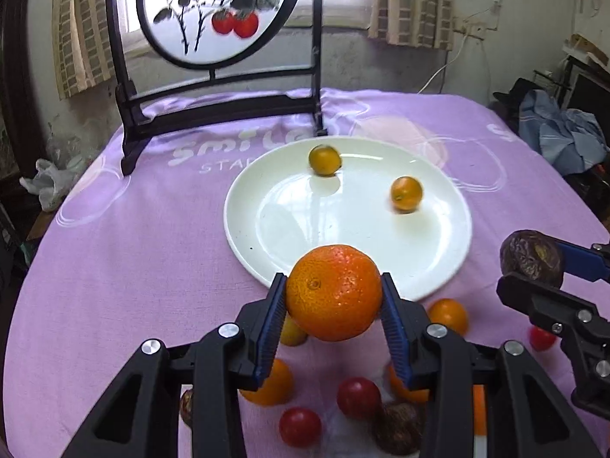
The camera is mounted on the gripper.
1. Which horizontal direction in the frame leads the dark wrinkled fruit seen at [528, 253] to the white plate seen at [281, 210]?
Left
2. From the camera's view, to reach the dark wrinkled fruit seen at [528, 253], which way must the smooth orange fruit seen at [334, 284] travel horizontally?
Right
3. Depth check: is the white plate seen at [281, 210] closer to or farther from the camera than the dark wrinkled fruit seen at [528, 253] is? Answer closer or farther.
Farther
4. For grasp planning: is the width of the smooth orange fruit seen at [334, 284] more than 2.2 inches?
No
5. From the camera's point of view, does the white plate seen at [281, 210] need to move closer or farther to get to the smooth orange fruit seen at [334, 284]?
Closer
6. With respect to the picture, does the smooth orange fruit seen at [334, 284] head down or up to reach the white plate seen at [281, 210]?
Up
